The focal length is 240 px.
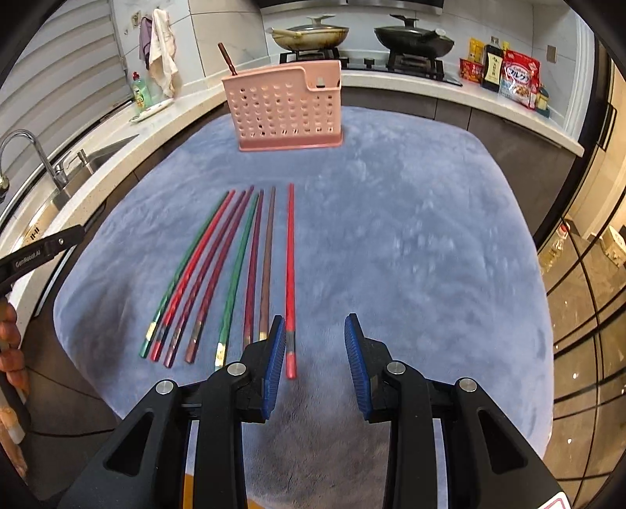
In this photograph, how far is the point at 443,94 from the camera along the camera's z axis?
52.4cm

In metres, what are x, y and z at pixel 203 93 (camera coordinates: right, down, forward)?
(-0.396, -0.604, 0.643)

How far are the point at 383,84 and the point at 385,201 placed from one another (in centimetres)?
55.8

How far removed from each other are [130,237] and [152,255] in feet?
0.261

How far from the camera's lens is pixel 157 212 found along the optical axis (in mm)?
314

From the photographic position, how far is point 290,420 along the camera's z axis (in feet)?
0.508

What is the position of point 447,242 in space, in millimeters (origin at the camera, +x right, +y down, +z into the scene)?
(148, -23, 241)

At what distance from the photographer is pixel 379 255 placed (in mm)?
238

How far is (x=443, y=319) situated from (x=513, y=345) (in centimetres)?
8.6

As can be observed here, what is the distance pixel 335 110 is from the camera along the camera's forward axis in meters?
0.326

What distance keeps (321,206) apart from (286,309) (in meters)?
0.138

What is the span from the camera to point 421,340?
18.4cm

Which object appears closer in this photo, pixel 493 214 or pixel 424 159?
pixel 493 214

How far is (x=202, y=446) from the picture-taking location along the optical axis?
1.73 inches

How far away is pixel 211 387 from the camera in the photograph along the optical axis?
6.6cm

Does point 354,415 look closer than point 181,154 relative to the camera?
Yes

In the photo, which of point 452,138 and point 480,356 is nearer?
point 480,356
